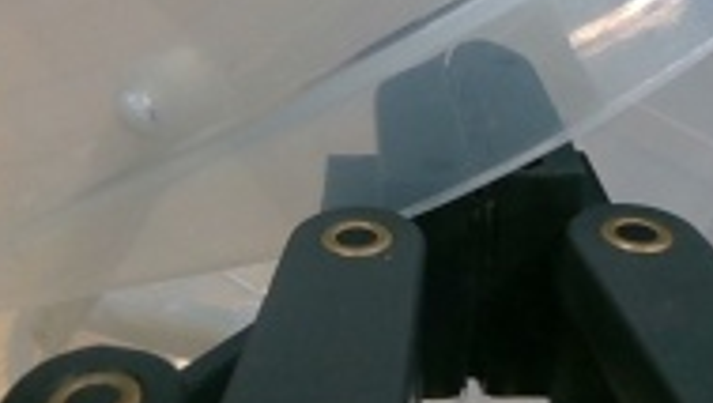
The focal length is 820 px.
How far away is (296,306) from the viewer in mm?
70

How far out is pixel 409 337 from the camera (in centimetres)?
6.6

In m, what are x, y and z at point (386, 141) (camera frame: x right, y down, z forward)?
(0.004, -0.007, 0.094)

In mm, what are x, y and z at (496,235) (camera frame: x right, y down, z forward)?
(15, 4, 90)

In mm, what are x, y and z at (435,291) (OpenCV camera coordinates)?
(9, 10, 91)

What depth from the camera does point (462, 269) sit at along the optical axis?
91 millimetres

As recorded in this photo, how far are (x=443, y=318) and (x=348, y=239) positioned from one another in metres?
0.02

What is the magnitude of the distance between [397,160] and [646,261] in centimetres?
3.1

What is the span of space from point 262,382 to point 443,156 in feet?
0.13

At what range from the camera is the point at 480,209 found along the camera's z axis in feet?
0.30

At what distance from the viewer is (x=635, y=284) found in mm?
71

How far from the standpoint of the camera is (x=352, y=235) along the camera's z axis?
8.2 centimetres

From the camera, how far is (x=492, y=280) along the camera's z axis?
91mm

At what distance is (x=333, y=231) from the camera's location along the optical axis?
8.1 centimetres

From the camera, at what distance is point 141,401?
63 millimetres

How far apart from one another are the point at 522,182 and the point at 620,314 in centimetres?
2.4
